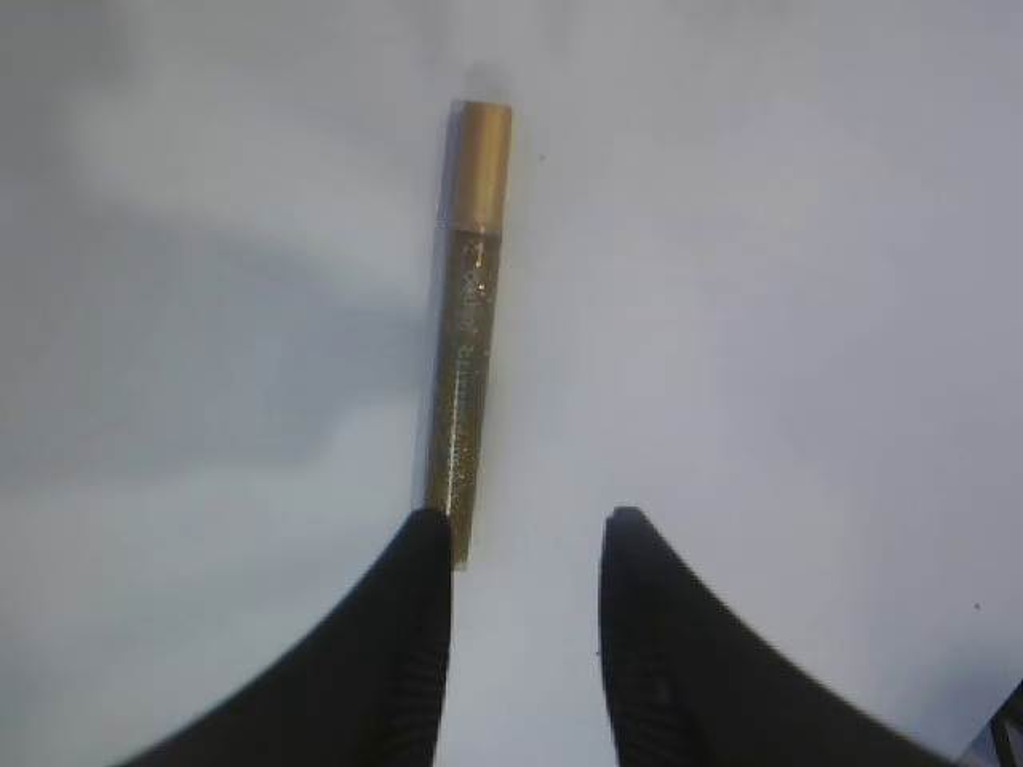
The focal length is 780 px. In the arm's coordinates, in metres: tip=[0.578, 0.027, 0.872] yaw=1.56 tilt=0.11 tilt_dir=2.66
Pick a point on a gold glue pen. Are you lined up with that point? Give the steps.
Gold glue pen: pixel (485, 127)
Going straight down, the gripper lands at: (504, 381)
Error right in the image ≈ -0.006 m
Error up in the image ≈ 0.069 m
Image right, in the arm's axes = (cos(yaw), sin(yaw)) = (cos(1.56), sin(1.56)) = (0.011, 1.000)
Image up, in the arm's axes = (-sin(yaw), cos(yaw)) = (-1.000, 0.011)
Move = error right × image right + error up × image up = -0.006 × (0.011, 1.000) + 0.069 × (-1.000, 0.011) = (-0.069, -0.005) m
New position = tip + move = (0.578, 0.027) + (-0.069, -0.005) = (0.509, 0.022) m
Length of the move = √((-0.069)² + (-0.005)²) = 0.069 m
Lined up (within 0.02 m)? 0.069 ≥ 0.02, so no
